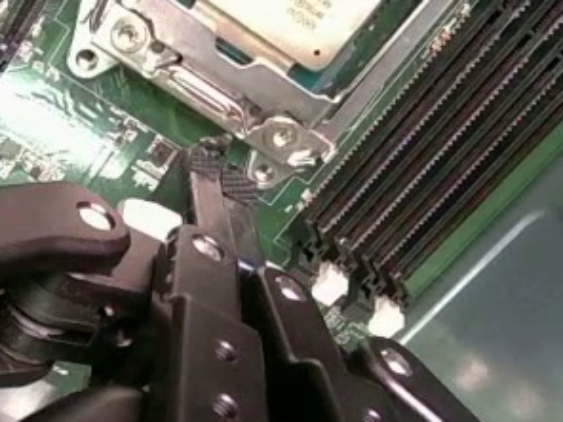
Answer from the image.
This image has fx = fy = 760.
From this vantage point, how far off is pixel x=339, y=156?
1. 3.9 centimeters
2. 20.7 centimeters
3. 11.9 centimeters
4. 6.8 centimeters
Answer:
2. 20.7 centimeters
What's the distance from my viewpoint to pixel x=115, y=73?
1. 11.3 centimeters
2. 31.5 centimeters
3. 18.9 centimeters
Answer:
3. 18.9 centimeters
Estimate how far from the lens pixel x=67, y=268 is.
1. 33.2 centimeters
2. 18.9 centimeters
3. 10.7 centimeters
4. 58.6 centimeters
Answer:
3. 10.7 centimeters
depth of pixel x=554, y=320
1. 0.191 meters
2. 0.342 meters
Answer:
1. 0.191 meters
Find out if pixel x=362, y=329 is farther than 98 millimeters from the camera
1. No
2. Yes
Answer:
2. Yes
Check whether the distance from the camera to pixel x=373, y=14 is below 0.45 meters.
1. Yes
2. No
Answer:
1. Yes
